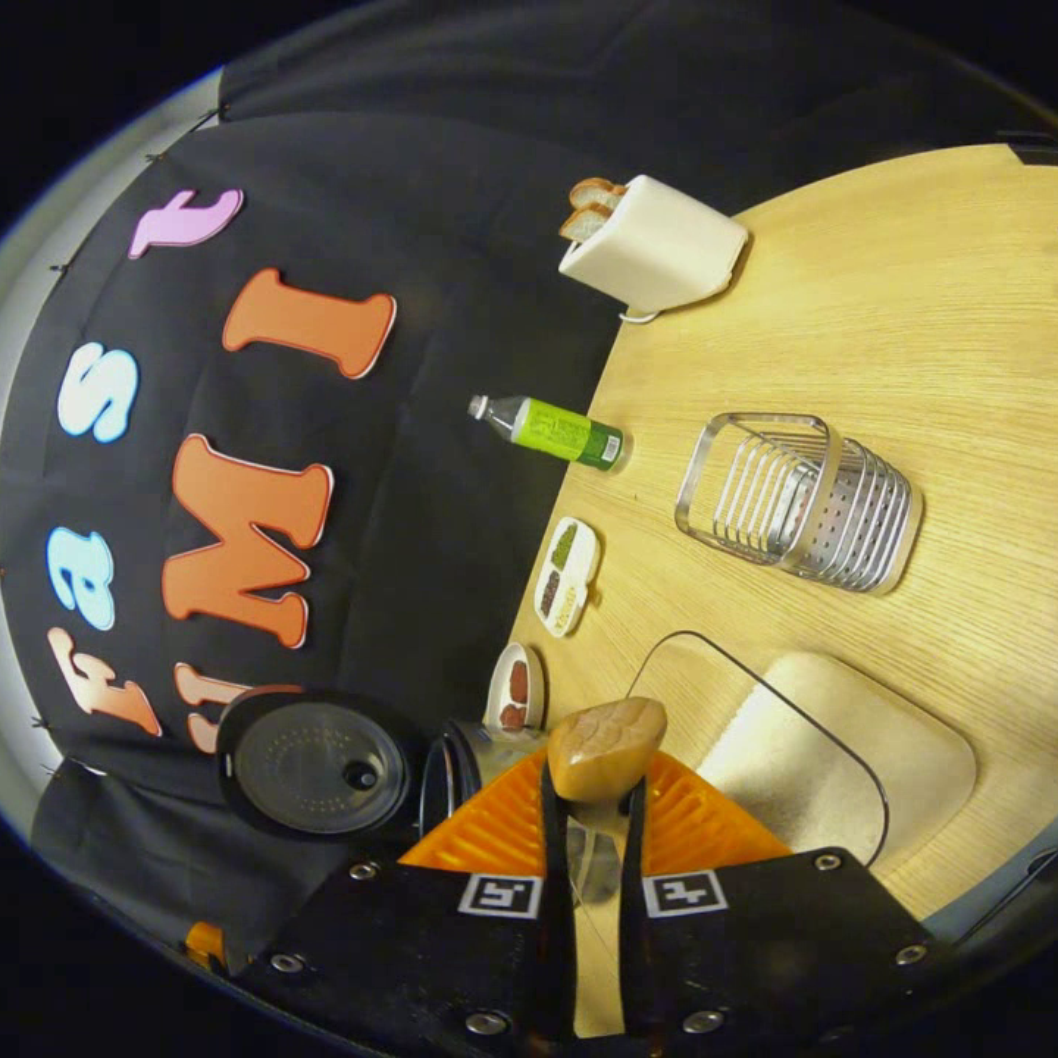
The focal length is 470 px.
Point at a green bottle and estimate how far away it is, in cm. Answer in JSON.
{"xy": [554, 431], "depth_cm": 53.5}
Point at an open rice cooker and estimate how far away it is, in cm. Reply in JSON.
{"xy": [466, 757], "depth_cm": 35.2}
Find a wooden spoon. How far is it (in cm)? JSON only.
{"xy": [606, 747], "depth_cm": 10.7}
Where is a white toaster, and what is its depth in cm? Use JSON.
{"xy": [657, 243], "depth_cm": 38.0}
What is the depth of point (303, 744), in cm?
40.7
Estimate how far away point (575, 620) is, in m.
0.601
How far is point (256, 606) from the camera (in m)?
0.692
